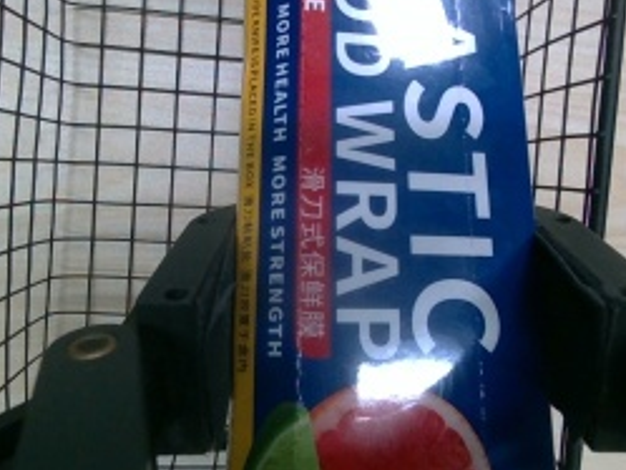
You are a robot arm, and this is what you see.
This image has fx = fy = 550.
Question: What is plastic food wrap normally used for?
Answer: It is used to cover food and keep it fresh.

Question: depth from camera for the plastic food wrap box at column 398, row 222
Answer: 7.8 centimetres

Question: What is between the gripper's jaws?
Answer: A blue plastic food wrap box

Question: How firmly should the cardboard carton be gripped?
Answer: Gently, to avoid crushing it

